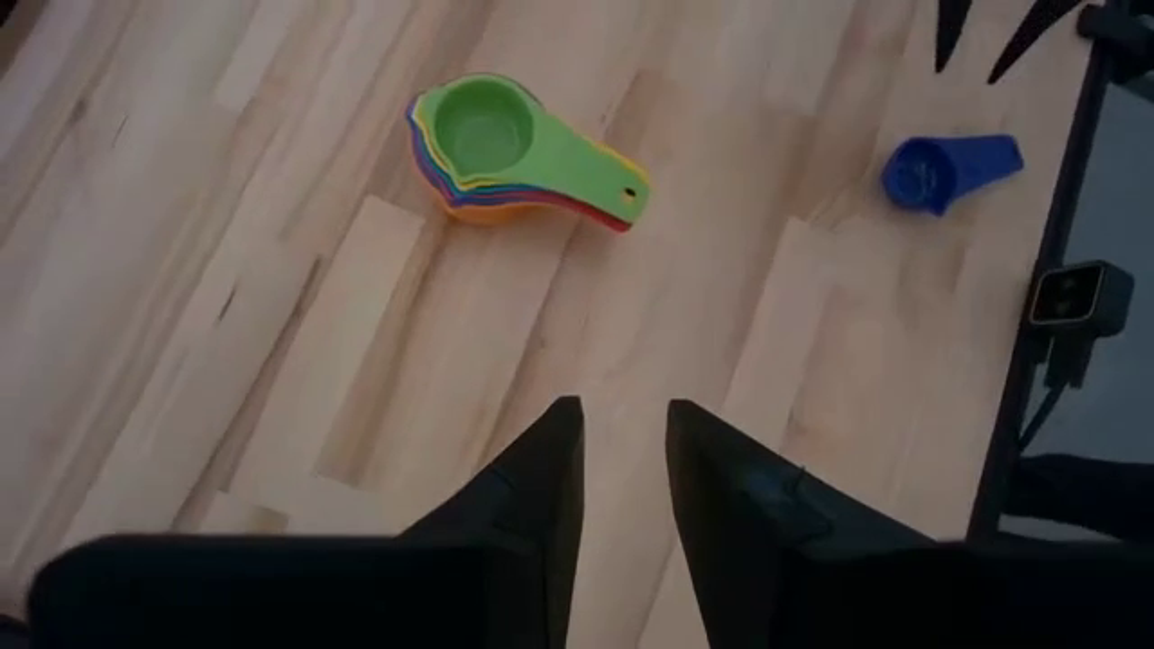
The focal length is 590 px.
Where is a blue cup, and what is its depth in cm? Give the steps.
Pixel: (940, 168)
Endpoints: (952, 140), (953, 203)
Span in pixels = sqrt((953 - 952)^2 + (203 - 140)^2) = 63 px
Actual span: about 4.7 cm
Depth = focal length * actual span / span in pixels = 590 * 4.7 / 63 = 44.0 cm
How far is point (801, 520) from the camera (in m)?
0.064
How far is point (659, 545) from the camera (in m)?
0.380
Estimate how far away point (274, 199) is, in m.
0.376
